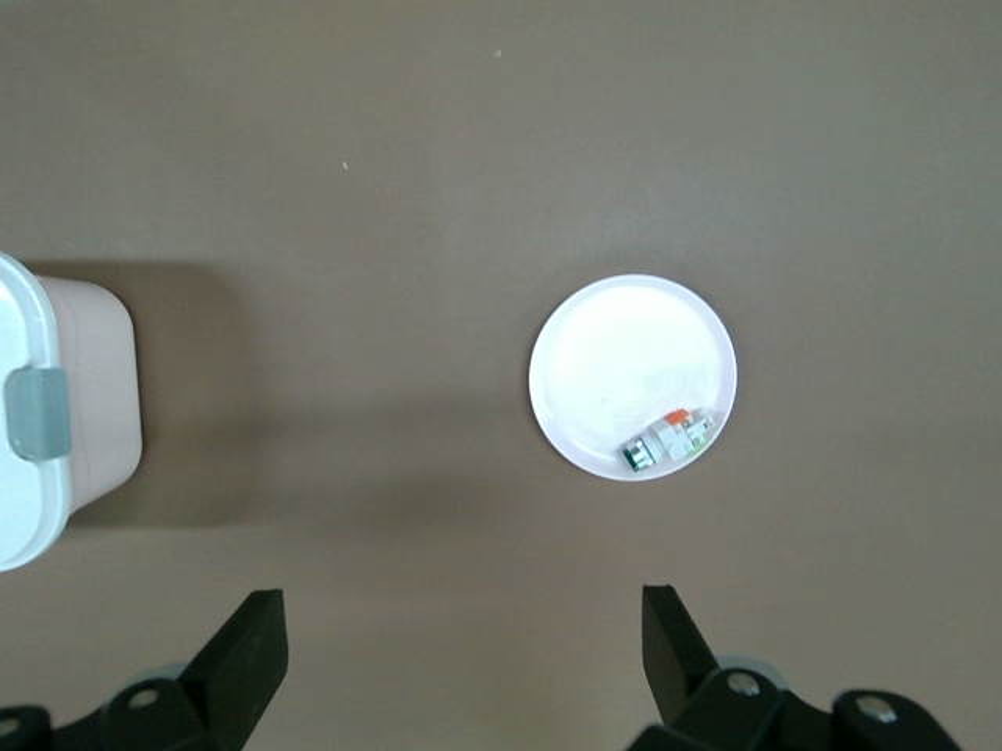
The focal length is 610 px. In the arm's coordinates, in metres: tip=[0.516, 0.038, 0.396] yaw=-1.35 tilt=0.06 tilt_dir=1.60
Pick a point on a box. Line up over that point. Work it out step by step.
Box: at (32, 487)
Where the gripper would land: (514, 396)
Error right in the image ≈ -0.338 m
Error up in the image ≈ -0.041 m
Image right, in the arm's axes = (cos(yaw), sin(yaw)) = (cos(-1.35), sin(-1.35)) = (0.219, -0.976)
Image up, in the arm's axes = (-sin(yaw), cos(yaw)) = (0.976, 0.219)
Move = error right * image right + error up * image up = -0.338 * (0.219, -0.976) + (-0.041) * (0.976, 0.219) = (-0.114, 0.321) m
Target = tip + move = (0.516, 0.038) + (-0.114, 0.321) = (0.402, 0.359) m
Distance to move = sqrt((-0.114)^2 + 0.321^2) = 0.341 m
Lined up already (within 0.02 m)? 0.341 >= 0.02, so no
